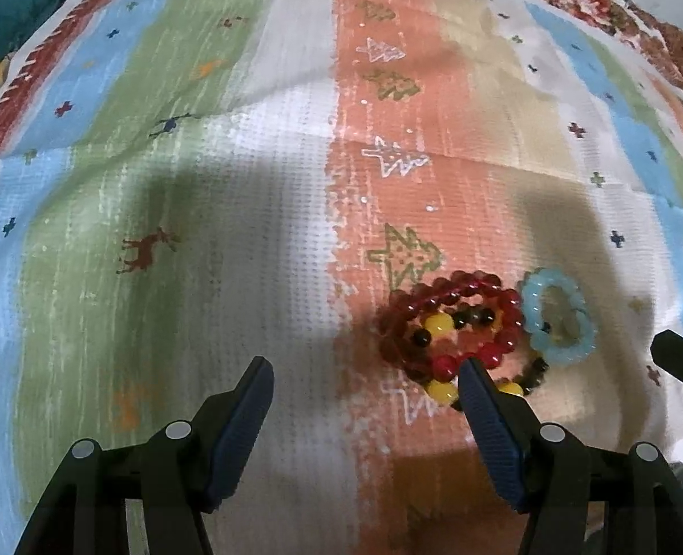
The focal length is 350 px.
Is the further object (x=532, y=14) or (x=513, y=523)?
(x=532, y=14)

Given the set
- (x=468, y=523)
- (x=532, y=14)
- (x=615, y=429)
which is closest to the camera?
(x=468, y=523)

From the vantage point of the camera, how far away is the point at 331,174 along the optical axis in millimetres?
197

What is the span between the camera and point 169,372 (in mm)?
145

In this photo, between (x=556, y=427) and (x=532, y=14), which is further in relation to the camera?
(x=532, y=14)

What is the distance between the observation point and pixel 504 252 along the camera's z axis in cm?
19.6

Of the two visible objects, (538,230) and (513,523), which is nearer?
(513,523)

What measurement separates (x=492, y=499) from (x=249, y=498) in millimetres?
120

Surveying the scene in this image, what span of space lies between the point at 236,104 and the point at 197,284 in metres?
0.12

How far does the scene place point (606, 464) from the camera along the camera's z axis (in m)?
0.06

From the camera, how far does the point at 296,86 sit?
209 millimetres

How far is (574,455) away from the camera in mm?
59

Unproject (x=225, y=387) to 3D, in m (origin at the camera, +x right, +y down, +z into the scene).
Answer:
(-0.053, 0.049, 0.147)

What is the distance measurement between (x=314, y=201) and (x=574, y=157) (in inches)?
9.15

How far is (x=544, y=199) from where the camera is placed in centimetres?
21.9

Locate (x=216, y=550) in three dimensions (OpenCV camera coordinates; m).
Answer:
(-0.058, 0.119, 0.113)

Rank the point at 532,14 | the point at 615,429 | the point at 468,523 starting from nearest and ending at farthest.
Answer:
the point at 468,523
the point at 615,429
the point at 532,14

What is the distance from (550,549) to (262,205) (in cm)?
18.7

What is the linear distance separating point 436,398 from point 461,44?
330 mm

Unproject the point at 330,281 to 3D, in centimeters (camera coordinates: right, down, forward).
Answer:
(-0.6, 0.2, 17.4)

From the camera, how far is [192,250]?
169 mm

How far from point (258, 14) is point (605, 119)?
37.7 cm

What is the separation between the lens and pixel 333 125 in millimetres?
210
